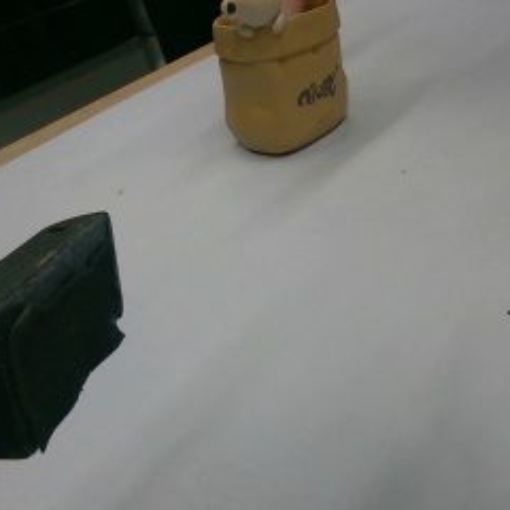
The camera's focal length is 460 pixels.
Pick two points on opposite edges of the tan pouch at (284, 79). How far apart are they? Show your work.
Real size ~ 7.6 cm
Edges: (223, 89), (343, 70)
Size in pixels = sqrt((343 - 223)**2 + (89 - 70)**2) = 121 px
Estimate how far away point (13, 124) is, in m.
1.520
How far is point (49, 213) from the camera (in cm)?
29.7
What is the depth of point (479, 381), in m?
0.154
